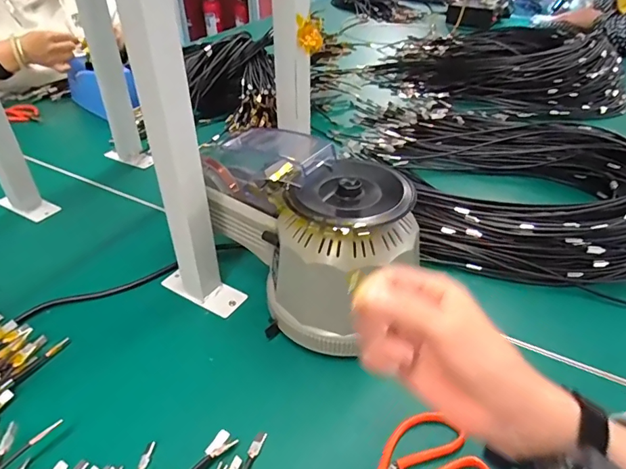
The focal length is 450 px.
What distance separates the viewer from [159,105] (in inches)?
14.11

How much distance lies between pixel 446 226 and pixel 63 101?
0.89m

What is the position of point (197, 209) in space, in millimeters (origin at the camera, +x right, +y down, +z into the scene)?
(-111, -24, 429)

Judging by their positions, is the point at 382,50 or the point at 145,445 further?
the point at 382,50

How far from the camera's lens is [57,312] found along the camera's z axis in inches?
19.10

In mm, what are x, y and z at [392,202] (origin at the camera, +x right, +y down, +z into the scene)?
(71, -28, 394)

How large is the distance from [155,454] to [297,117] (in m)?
0.38

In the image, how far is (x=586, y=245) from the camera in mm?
492

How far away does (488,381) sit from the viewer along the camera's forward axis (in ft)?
0.81

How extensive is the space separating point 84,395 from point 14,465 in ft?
0.23

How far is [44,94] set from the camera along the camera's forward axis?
1.00 m

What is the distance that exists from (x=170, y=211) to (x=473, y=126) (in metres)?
0.58

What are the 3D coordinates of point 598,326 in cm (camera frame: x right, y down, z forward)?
(31.8, 10.3, 49.6)

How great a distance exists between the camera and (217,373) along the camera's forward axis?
1.384ft

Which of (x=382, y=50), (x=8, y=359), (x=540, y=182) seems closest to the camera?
(x=8, y=359)

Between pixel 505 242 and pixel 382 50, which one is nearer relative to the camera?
pixel 505 242

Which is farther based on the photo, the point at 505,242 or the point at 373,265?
the point at 505,242

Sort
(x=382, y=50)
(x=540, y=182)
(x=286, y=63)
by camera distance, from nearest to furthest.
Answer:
(x=286, y=63)
(x=540, y=182)
(x=382, y=50)

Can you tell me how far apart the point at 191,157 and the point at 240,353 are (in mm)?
194

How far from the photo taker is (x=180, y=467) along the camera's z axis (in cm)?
34.6

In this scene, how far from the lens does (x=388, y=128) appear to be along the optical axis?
2.705 feet

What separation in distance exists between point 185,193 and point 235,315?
0.474ft

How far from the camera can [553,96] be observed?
3.072 ft
